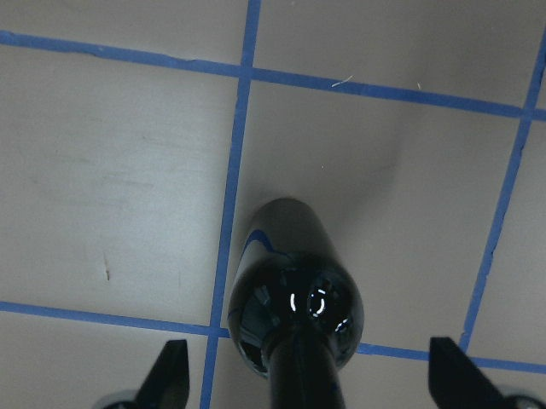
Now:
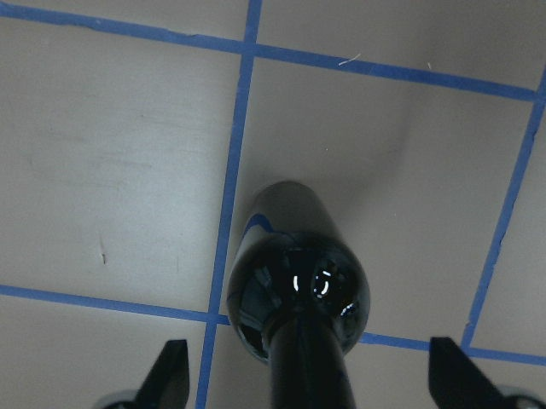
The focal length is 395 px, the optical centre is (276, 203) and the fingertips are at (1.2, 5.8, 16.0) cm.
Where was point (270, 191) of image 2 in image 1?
[268, 208]
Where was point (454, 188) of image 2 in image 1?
[446, 202]
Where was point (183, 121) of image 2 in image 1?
[184, 142]
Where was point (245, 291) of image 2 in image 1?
[245, 309]
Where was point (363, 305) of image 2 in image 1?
[357, 320]
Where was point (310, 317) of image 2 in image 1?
[305, 335]
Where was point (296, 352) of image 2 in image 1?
[294, 368]
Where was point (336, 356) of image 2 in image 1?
[330, 371]
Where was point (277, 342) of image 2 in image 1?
[276, 358]
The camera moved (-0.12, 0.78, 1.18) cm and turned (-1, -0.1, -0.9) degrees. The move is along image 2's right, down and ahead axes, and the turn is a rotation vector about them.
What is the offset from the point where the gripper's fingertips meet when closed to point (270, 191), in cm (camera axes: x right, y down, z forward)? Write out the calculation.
Same point in image 1: (268, 208)
Lens distortion: small
With the camera's turn undone = (268, 208) rotated by (1, 0.1, 0.9) degrees = (269, 201)
Shift in y = 201 - 191 = 10 px
Pixels from centre = 201 - 203 = -2 px
Depth = (focal length × move down - pixels from centre × move ahead) / shift = (395 × 0.78 - (-2) × 1.18) / 10 = (308.1 - (-2.36)) / 10 = 310.46 / 10 = 31.0 cm
Right of the camera = (x - centre x) × depth / focal length = (270 - 276) × 31.0 / 395 = -0.5 cm
Down from the camera = (y - centre y) × depth / focal length = (191 - 203) × 31.0 / 395 = -0.9 cm
From the fingertips = (right, down, depth) - fingertips = (-0.5, -0.9, 31.0) - (1.2, 5.8, 16.0) = (-1.7, -6.7, 15.0) cm
Would the fingertips close on that exact spot? no
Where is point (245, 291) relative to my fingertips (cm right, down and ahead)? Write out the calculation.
Same point in image 1: (245, 309)
Lens distortion: small
With the camera's turn undone = (245, 309) rotated by (1, 0.1, 0.9) degrees = (244, 301)
Shift in y = 301 - 291 = 10 px
Pixels from centre = 301 - 203 = 98 px
Depth = (focal length × move down - pixels from centre × move ahead) / shift = (395 × 0.78 - 98 × 1.18) / 10 = (308.1 - 115.64) / 10 = 192.46 / 10 = 19.2 cm
Right of the camera = (x - centre x) × depth / focal length = (245 - 276) × 19.2 / 395 = -1.5 cm
Down from the camera = (y - centre y) × depth / focal length = (291 - 203) × 19.2 / 395 = 4.3 cm
From the fingertips = (right, down, depth) - fingertips = (-1.5, 4.3, 19.2) - (1.2, 5.8, 16.0) = (-2.7, -1.5, 3.2) cm
Would the fingertips close on that exact spot? no
